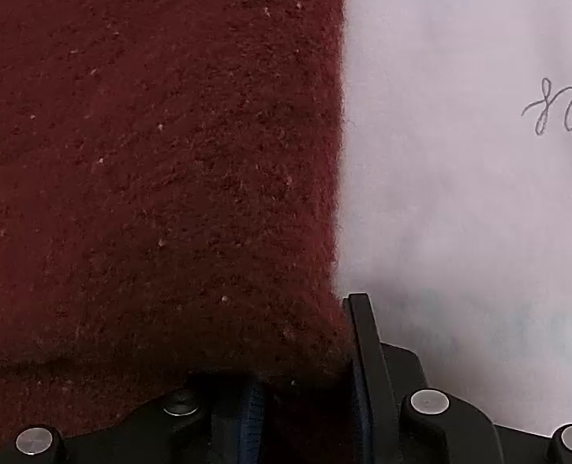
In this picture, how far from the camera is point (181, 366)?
About 102 mm from the camera.
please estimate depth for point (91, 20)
It's about 133 mm away.
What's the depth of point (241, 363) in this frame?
It's about 95 mm away.
